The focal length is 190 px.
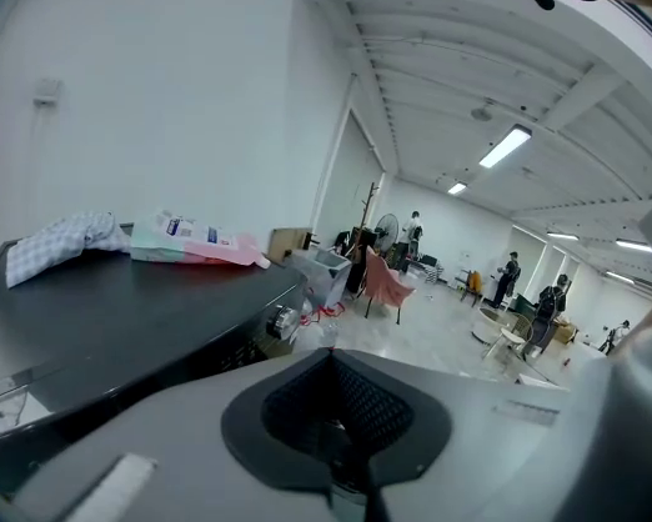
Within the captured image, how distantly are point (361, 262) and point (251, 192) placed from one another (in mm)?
1909

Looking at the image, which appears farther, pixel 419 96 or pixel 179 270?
pixel 419 96

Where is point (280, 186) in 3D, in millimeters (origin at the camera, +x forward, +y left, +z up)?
(1272, 326, 532)

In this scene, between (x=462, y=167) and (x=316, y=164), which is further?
(x=462, y=167)

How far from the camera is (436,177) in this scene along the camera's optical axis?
165.26 inches

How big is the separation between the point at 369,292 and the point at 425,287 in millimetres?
2558

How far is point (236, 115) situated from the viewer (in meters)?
0.73

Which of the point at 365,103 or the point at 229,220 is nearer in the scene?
the point at 229,220

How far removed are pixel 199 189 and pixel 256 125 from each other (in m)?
0.47

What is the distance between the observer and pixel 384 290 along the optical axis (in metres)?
2.31

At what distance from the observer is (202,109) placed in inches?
22.94

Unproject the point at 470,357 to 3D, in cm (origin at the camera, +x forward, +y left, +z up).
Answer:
(202.0, -195.8, -132.9)

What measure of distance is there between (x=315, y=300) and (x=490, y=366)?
8.635 ft

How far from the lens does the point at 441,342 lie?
7.315 ft

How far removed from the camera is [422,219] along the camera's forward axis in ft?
15.38

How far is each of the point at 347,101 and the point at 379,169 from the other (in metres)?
2.97

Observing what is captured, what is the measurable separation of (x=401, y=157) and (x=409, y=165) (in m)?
0.43

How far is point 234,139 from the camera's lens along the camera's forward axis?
794 mm

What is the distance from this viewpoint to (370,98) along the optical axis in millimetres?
1851

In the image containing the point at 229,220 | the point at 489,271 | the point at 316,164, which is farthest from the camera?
the point at 489,271

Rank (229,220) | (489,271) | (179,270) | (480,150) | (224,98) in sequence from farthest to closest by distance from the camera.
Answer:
(489,271) → (480,150) → (229,220) → (224,98) → (179,270)

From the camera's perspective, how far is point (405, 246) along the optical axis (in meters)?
4.05

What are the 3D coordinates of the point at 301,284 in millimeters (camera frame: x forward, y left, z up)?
(386, 51, -48)
